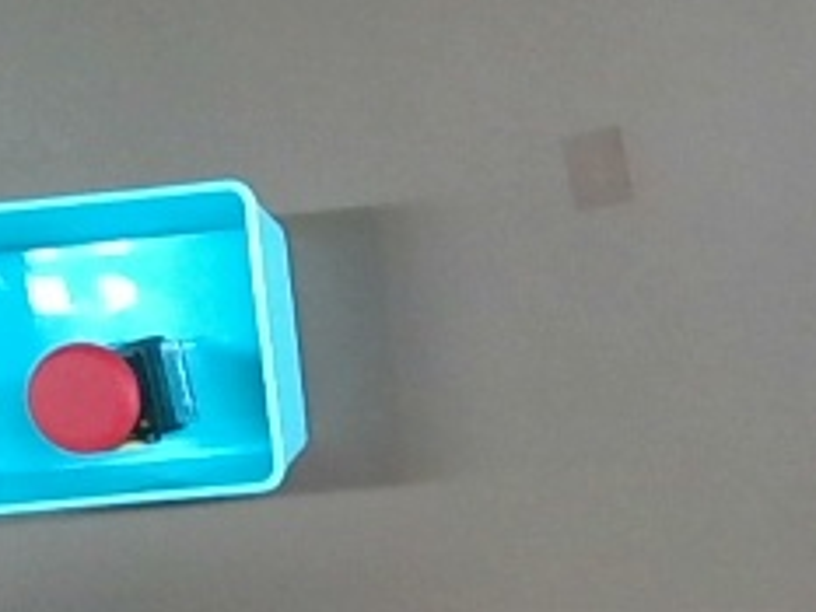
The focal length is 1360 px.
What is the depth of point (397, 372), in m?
0.543
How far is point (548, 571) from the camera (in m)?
0.552
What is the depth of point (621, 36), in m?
0.527
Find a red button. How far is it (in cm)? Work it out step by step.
Position in the image: (85, 400)
Opposite edges: (29, 398), (141, 398)
Size in the image = 141 - 29 = 112 px
Physical size ≈ 3.8 cm
Depth = focal length · physical size / size in the image = 1360 · 3.8 / 112 = 46.1 cm
